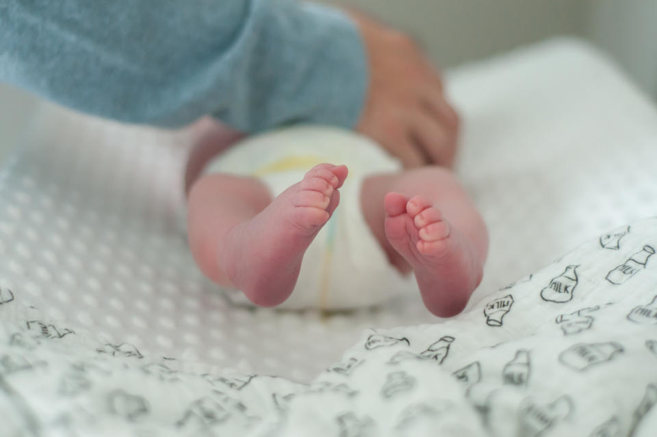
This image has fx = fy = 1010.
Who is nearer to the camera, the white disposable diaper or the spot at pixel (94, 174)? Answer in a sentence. Between the white disposable diaper and the spot at pixel (94, 174), the one more in the foreground is the white disposable diaper.
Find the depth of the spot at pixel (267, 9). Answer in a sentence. By my estimate, the spot at pixel (267, 9) is 71.6 centimetres from the camera.
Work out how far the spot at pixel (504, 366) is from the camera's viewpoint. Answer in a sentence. From the viewpoint of this photo, the spot at pixel (504, 366) is 51.0 centimetres away.
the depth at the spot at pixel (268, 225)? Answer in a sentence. From the viewpoint of this photo, the spot at pixel (268, 225) is 56.1 centimetres away.
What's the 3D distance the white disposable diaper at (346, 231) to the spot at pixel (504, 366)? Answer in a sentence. The real-world distance between the white disposable diaper at (346, 231) and the spot at pixel (504, 366) is approximately 18.3 centimetres.
